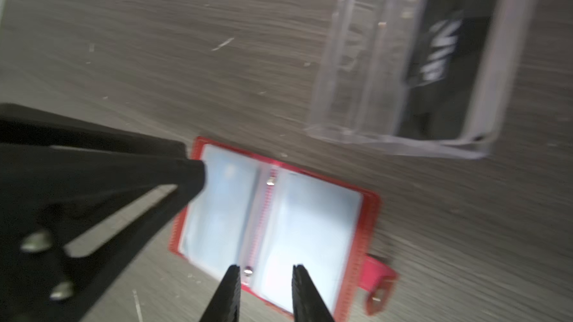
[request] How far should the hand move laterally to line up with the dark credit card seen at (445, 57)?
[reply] 0.082 m to the right
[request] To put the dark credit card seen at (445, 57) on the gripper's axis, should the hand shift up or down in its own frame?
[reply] up
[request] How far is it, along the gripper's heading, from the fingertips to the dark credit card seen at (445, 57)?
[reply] ~0.043 m
